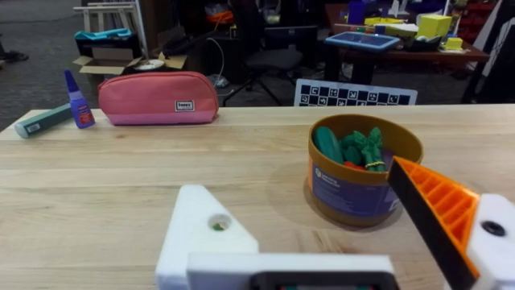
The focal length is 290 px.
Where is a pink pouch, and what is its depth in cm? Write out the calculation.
Pixel: (157, 98)
Endpoints: (98, 100), (217, 96)
Apparent span = √((217 − 98)² + (100 − 96)²) = 119 px
True span ≈ 23.4 cm
Distance from the camera = focal length × true span / apparent span = 290 × 23.4 / 119 = 57.0 cm
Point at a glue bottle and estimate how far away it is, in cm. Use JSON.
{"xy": [77, 101], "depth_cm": 58.4}
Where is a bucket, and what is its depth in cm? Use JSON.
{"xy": [361, 174], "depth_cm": 31.4}
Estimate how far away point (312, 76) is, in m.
3.363
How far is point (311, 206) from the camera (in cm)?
40.5
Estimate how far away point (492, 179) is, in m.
0.453
